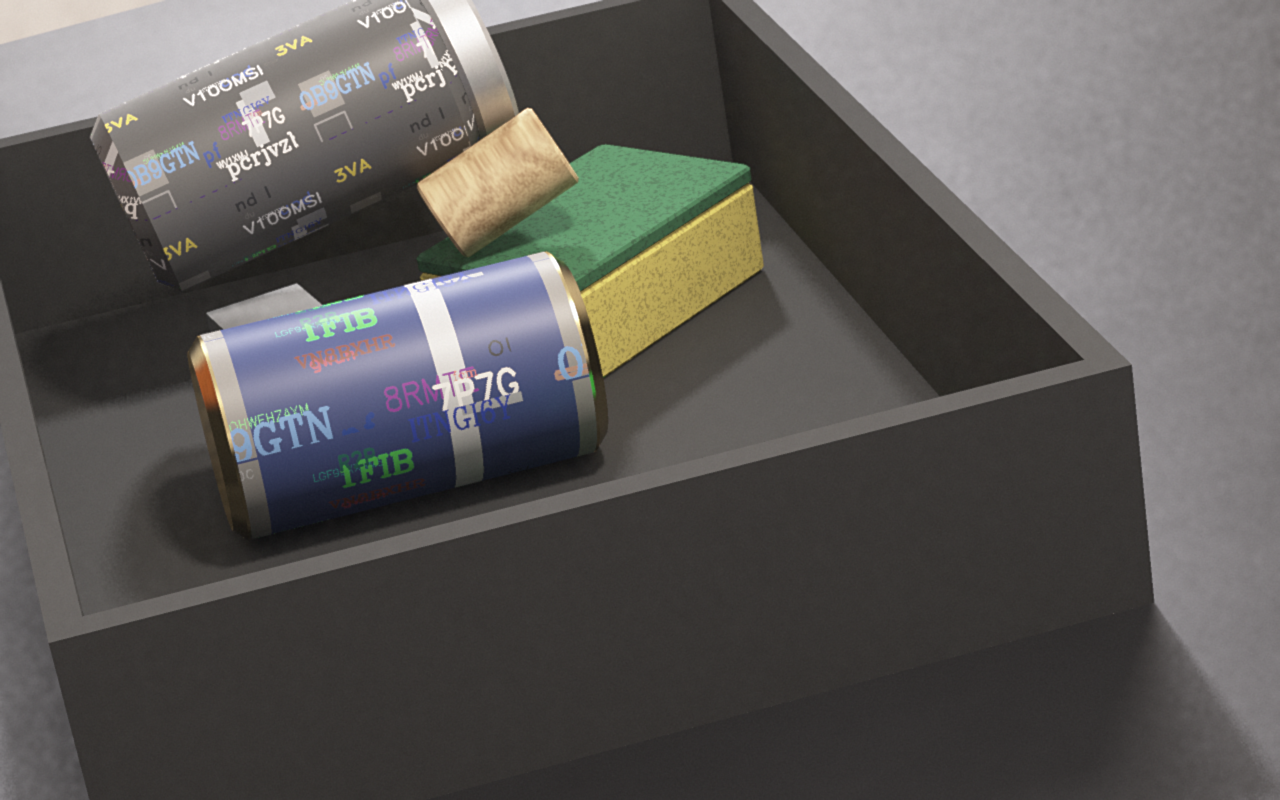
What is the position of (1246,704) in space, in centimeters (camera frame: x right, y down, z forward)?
(16.1, 8.1, 88.6)

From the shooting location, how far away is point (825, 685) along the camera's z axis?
0.92 metres

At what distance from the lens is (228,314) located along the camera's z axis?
1.14m

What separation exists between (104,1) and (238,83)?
315.3 centimetres

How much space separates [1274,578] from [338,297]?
41.2cm

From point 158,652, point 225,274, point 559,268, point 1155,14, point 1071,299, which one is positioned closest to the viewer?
point 158,652

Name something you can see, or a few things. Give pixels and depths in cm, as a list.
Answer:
- cylinder (497,183): 111.2 cm
- can (399,394): 102.4 cm

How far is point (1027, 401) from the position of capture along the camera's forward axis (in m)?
0.91

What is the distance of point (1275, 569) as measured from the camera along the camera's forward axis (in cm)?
94.8

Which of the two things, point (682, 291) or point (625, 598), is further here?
point (682, 291)

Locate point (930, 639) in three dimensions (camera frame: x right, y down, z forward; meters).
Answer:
(0.081, 0.067, 0.927)

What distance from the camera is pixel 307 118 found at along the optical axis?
110.3 cm

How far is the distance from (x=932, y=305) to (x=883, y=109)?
0.910ft

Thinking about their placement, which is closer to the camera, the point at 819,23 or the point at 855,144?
the point at 855,144

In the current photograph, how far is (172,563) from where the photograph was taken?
104.8 centimetres

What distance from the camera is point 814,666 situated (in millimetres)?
920

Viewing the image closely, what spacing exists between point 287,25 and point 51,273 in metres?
0.33

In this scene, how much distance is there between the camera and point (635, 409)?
1099 mm
